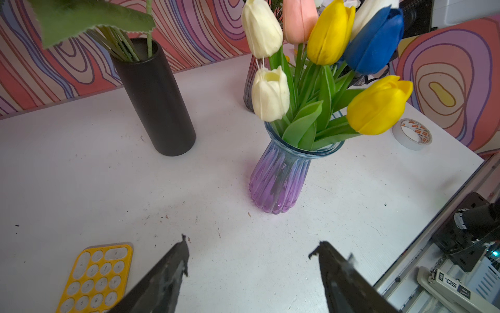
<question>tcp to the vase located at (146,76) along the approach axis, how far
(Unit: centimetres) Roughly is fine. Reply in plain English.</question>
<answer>22 cm forward.</answer>
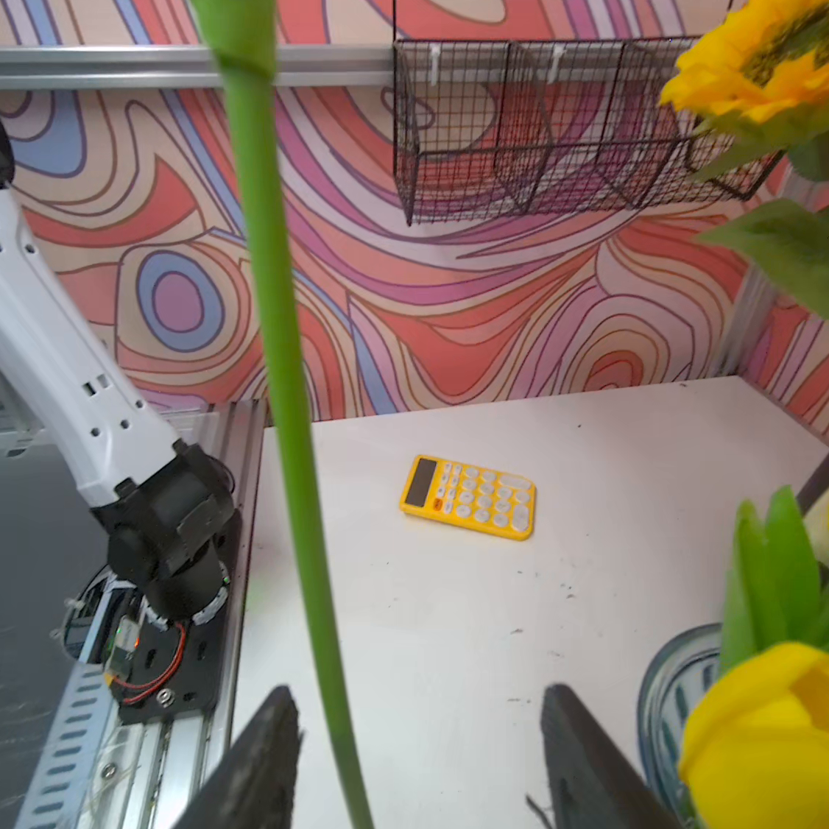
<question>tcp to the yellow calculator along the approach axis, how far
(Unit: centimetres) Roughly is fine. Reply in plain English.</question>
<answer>39 cm forward.</answer>
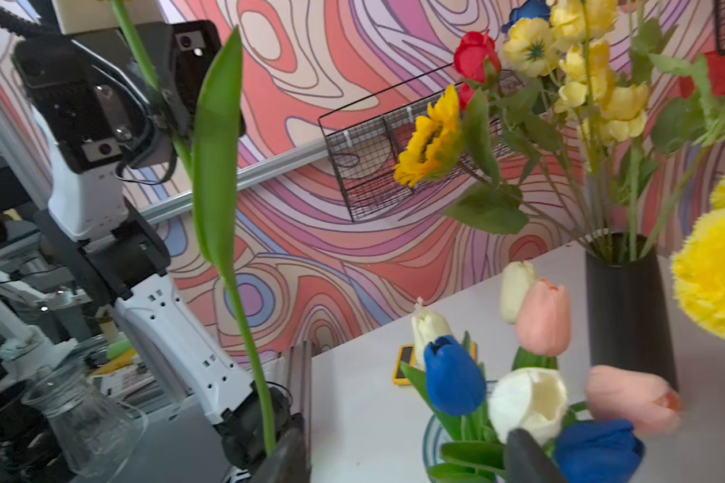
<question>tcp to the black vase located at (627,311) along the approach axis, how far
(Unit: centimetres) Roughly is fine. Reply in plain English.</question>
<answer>30 cm forward.</answer>
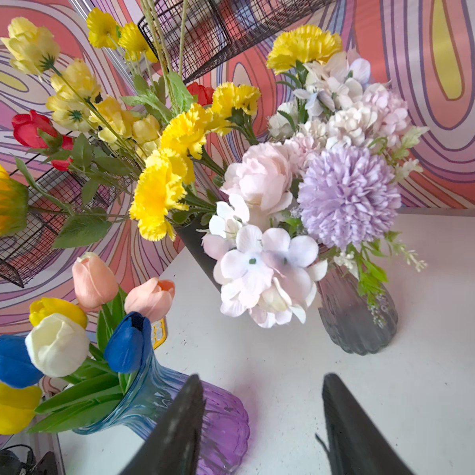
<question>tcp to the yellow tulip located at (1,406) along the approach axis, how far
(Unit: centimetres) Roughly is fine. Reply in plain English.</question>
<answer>7 cm forward.</answer>
